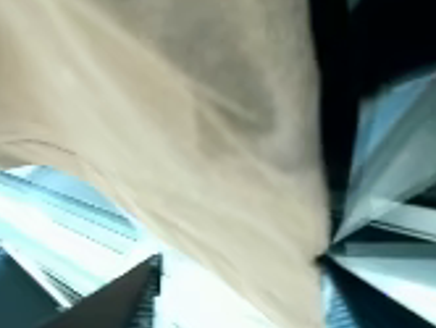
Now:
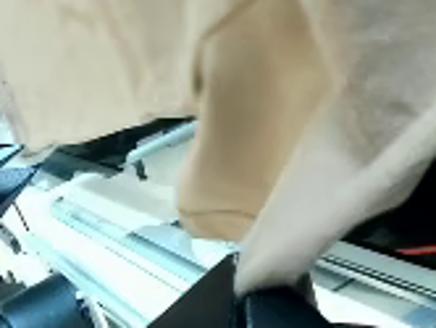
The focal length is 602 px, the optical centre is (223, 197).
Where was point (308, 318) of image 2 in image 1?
on the gripper
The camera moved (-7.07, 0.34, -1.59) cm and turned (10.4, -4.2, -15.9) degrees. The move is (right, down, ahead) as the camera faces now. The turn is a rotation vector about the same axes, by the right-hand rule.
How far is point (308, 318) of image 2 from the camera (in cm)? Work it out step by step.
Match in image 1: it moves with the camera, so can't triangulate
Estimated depth ≈ 12.3 cm
